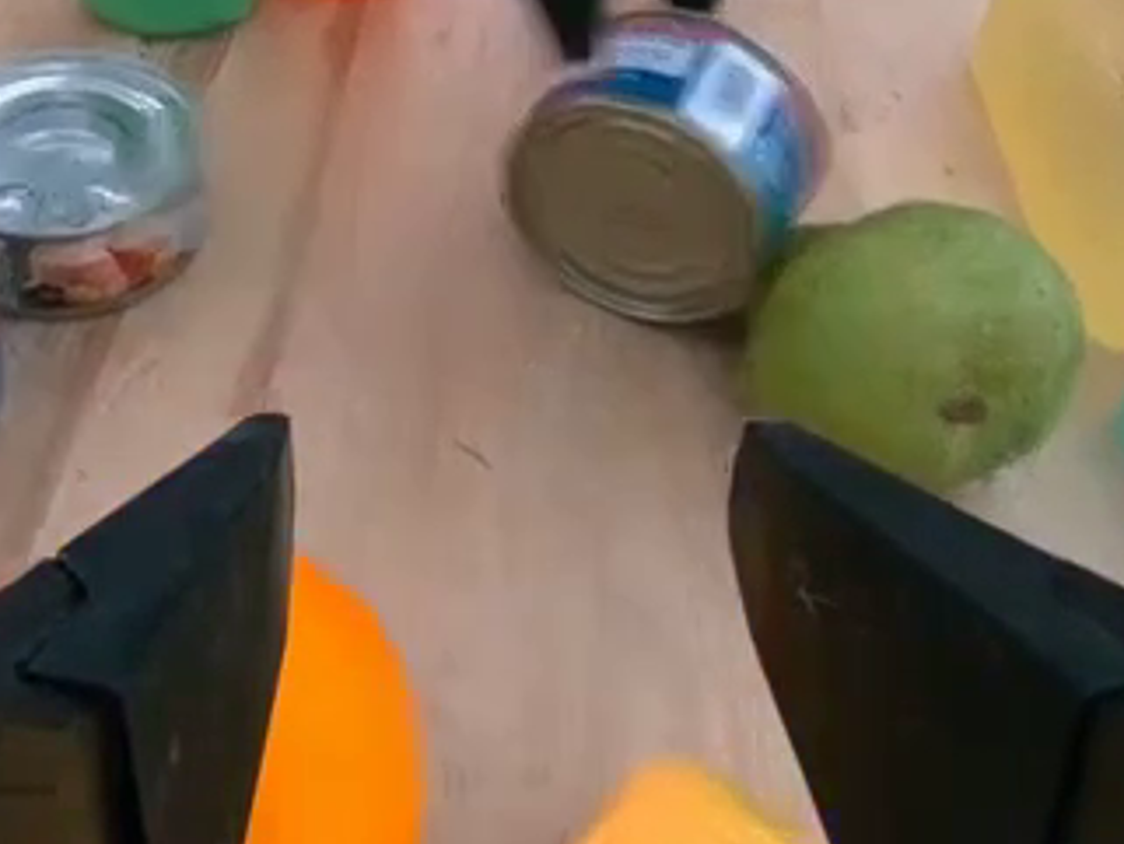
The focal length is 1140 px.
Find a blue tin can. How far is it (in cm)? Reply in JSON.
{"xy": [667, 155], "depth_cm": 29.8}
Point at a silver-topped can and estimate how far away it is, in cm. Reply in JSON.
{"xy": [54, 138], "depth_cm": 33.0}
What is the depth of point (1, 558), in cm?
27.2
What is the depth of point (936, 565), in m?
0.073
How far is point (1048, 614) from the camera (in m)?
0.066
